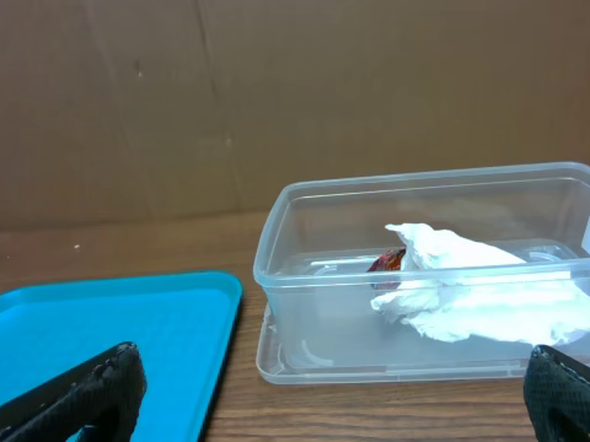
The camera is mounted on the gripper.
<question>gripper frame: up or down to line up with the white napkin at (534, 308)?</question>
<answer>down</answer>
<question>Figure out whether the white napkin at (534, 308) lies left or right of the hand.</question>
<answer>right</answer>
